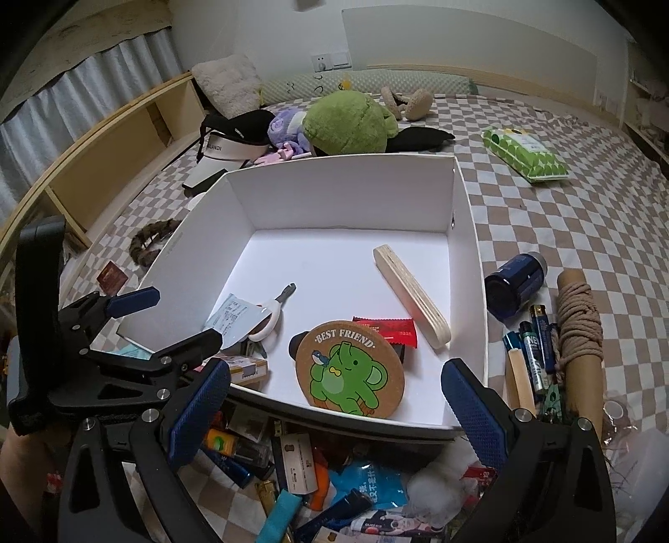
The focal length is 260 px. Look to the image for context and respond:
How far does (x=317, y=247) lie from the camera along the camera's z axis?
0.351 meters

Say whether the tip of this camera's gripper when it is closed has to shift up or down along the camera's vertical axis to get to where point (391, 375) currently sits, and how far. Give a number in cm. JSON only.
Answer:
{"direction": "down", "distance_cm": 3.0}

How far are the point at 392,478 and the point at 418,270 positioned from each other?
227mm

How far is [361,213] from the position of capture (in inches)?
13.05

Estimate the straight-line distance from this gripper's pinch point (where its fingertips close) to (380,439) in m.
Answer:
0.089

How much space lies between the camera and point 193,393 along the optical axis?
0.078 m

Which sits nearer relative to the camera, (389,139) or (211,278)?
(211,278)

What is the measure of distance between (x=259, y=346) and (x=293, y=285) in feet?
0.283

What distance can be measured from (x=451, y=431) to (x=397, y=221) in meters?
0.271

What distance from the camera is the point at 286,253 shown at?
357mm

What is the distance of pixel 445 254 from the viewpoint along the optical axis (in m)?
0.303

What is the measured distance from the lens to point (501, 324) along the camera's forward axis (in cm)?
23.8

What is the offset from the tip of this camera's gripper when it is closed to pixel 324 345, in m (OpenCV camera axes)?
(-0.012, 0.011, 0.077)

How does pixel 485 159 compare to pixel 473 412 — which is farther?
pixel 485 159

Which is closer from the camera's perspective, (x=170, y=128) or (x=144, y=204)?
(x=144, y=204)

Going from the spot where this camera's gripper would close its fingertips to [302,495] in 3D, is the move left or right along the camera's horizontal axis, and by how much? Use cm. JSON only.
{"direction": "left", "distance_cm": 3.1}

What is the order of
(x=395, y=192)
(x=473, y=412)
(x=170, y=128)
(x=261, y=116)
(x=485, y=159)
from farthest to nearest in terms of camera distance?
(x=170, y=128), (x=261, y=116), (x=485, y=159), (x=395, y=192), (x=473, y=412)

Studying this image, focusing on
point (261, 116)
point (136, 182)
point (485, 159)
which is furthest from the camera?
point (136, 182)

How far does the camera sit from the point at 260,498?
170 mm

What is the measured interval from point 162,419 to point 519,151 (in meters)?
0.575

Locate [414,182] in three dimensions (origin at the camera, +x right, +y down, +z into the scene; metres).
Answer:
(0.089, -0.121, 0.272)

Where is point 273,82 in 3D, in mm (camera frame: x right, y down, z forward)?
(-280, -905, 847)

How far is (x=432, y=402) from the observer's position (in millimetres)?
208

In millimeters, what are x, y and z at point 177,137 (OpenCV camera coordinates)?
(-744, -697, 883)

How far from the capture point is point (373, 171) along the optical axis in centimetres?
27.5

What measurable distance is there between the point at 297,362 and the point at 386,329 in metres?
0.085

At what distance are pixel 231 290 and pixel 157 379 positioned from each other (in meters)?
0.247
